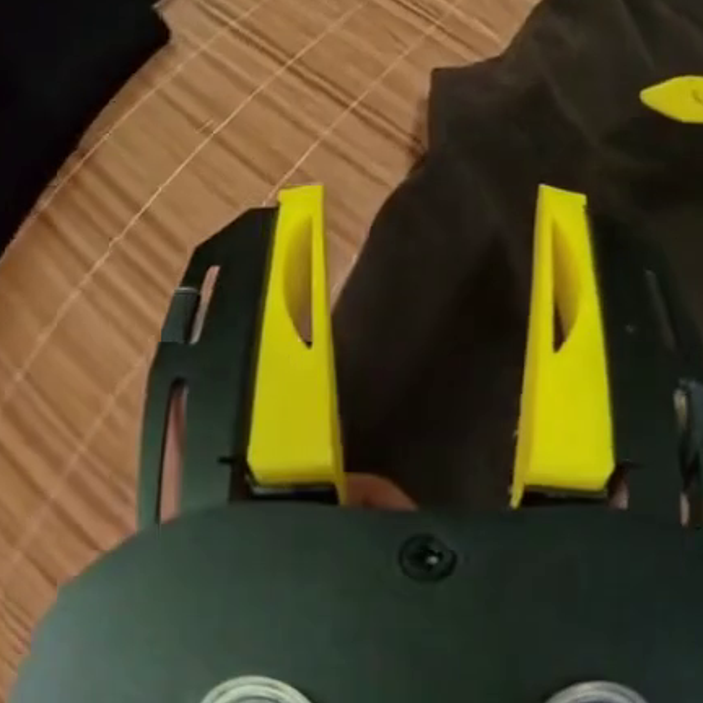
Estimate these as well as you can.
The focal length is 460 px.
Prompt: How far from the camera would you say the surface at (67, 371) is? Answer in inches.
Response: Roughly 11.8 in from the viewpoint.

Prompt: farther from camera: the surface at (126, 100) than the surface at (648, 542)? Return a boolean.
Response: True

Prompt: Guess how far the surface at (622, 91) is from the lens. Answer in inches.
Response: Its depth is about 11.8 in.

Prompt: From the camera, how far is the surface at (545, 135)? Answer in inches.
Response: 11.5 in or so.

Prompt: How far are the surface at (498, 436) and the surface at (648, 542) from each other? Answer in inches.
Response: Estimated: 9.3 in.

